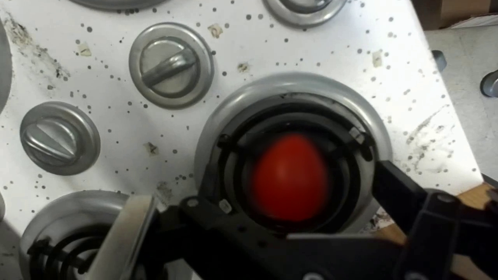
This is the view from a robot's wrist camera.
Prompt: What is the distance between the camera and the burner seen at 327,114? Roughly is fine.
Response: 7 in.

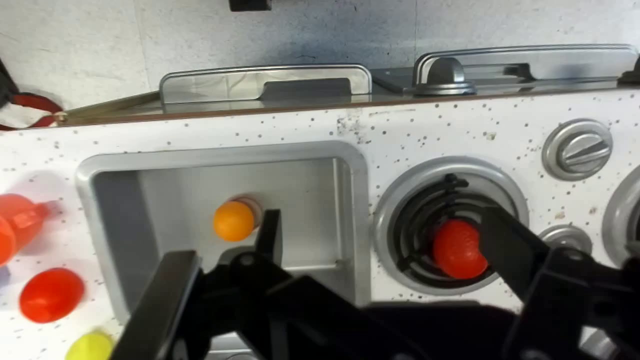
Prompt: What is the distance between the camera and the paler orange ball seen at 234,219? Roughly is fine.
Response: 15 in.

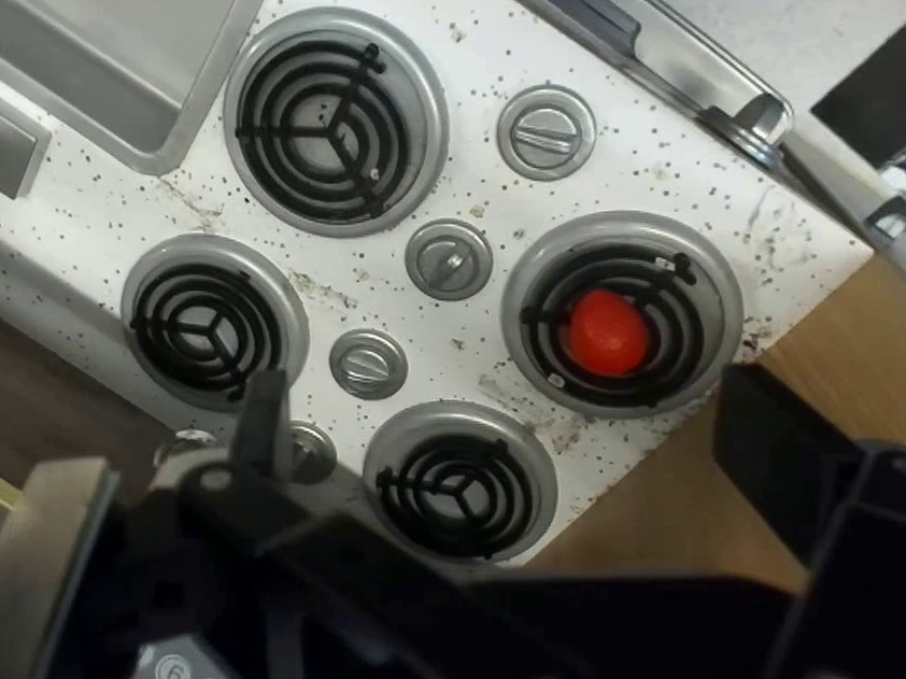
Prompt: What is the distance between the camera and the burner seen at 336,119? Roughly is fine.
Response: 18 in.

